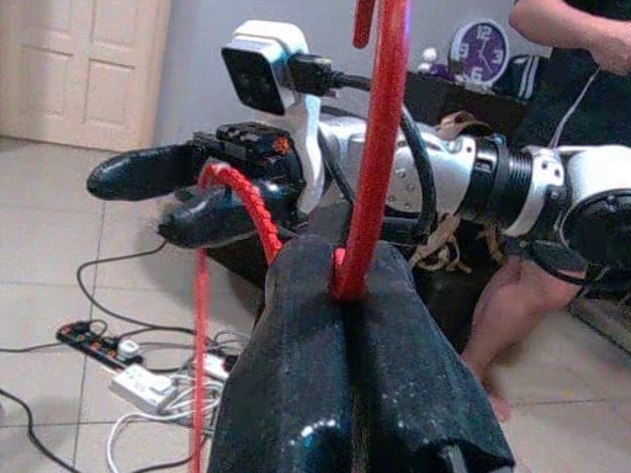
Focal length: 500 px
**Question:** Give me the direct distance from pixel (303, 64) to the red shaft near (375, 159).
**Answer:** Around 21.7 centimetres.

**Question:** Is the person near (598, 35) or the red shaft near (375, 159) the nearer one?
**Answer:** The red shaft is closest.

**Question:** Kindly provide the distance between pixel (8, 457) and pixel (391, 375).
**Answer:** That's roughly 111.0 centimetres.

**Question:** please estimate depth for pixel (588, 248)
**Answer:** Its depth is about 32.9 centimetres.

